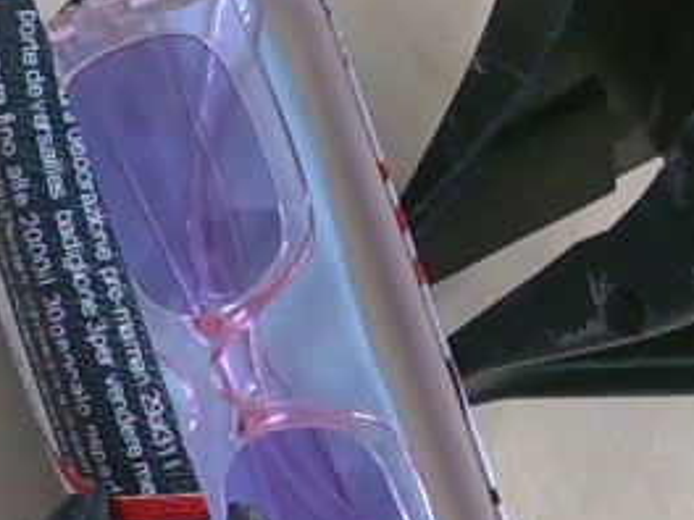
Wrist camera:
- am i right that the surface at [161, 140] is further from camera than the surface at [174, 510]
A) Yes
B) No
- A
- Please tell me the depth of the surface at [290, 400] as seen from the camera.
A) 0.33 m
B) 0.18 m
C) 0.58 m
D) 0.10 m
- B
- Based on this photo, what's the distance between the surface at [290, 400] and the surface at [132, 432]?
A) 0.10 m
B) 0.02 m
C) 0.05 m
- C
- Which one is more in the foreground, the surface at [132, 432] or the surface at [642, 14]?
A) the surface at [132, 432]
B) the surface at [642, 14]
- A
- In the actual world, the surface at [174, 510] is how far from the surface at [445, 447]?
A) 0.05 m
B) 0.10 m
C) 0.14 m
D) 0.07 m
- D
